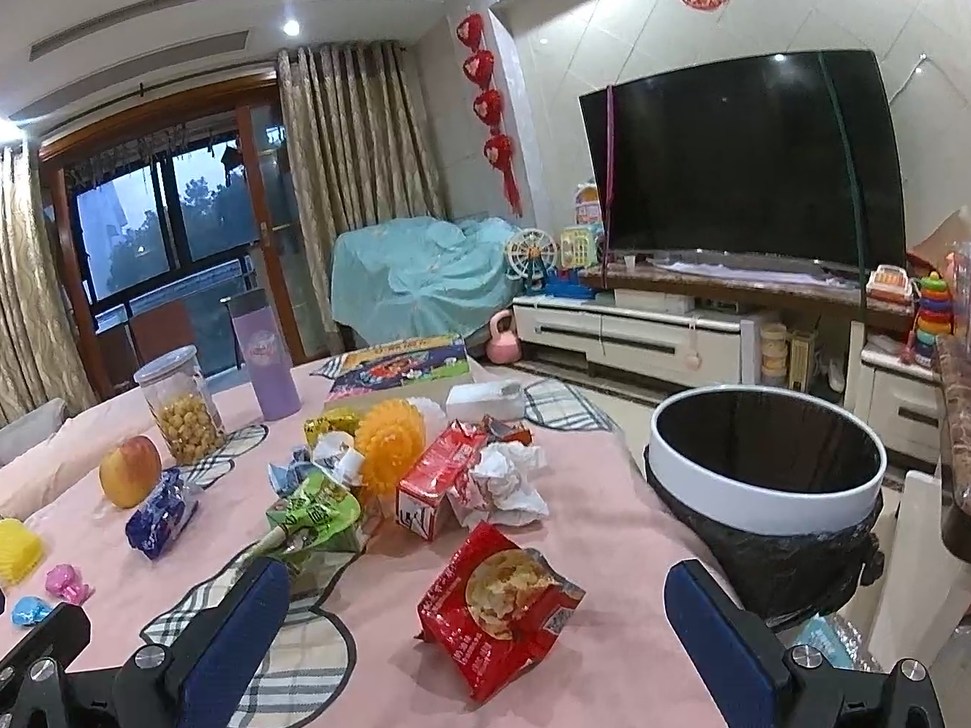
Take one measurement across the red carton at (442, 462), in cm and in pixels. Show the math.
Physical size ≈ 9.1 cm
Endpoints: (411, 529), (461, 423)
Size in pixels = √((461 - 411)² + (529 - 423)²) = 117 px
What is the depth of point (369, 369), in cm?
58.6
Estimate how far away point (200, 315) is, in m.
3.439
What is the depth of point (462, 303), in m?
2.033
